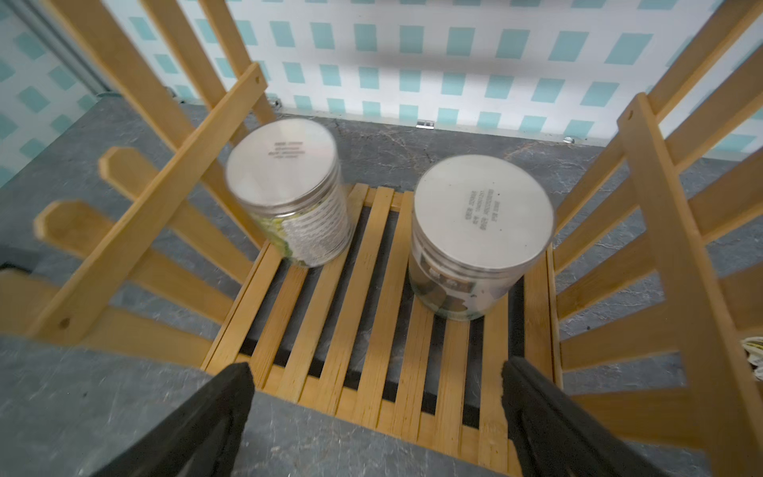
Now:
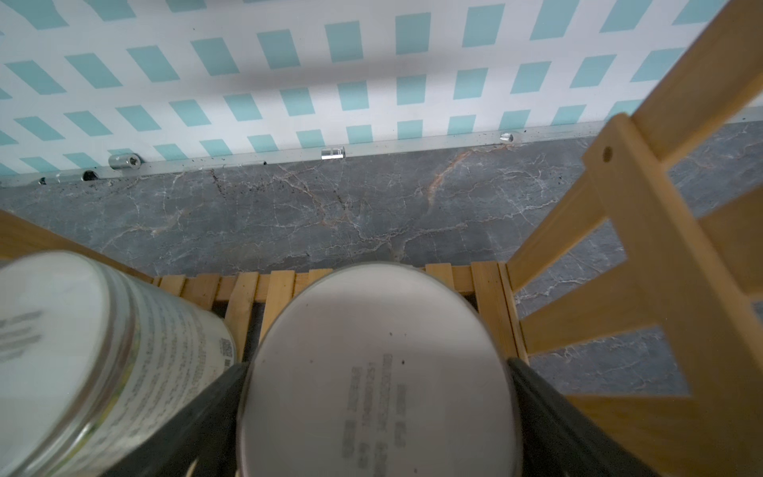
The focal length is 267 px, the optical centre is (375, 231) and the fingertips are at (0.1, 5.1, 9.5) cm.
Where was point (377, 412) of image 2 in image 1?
[483, 208]
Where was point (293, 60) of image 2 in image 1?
[418, 49]
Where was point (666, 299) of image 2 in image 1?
[641, 181]
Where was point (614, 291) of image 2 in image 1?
[620, 197]
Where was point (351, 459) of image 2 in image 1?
[469, 220]
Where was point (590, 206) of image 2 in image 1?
[616, 152]
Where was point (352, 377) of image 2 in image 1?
[471, 194]
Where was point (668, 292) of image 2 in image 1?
[643, 177]
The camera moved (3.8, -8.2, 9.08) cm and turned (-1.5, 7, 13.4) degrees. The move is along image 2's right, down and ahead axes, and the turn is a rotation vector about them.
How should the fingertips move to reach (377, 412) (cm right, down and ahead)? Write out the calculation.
In image 1: (483, 208)
Lens distortion: small
Without the rotation = (483, 208) rotated by (1.5, -7, -13.4) degrees = (439, 182)
Parallax in y = 182 - 412 = -230 px
Pixels from centre = 182 - 231 = -49 px
Depth = (focal length * move down - pixels from centre * move ahead) / parallax = (267 * (-8.2) - (-49) * 9.08) / (-230) = (-2189.4 - (-444.92)) / (-230) = -1744.48 / (-230) = 7.6 cm
Right of the camera: about 0.0 cm
Down from the camera: about 4.8 cm
Offset = (right, down, depth) - fingertips = (0.0, 4.8, 7.6) - (0.1, 5.1, 9.5) = (-0.1, -0.3, -1.9) cm
Between the fingers? maybe
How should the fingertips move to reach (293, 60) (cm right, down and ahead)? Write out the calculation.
In image 1: (418, 49)
Lens distortion: small, but non-square pixels can throw off triangulation
Depth: about 25.4 cm
Right of the camera: about -7.8 cm
Down from the camera: about -15.1 cm
Offset = (right, down, depth) - fingertips = (-7.8, -15.1, 25.4) - (0.1, 5.1, 9.5) = (-7.9, -20.2, 15.9) cm
Between the fingers? no
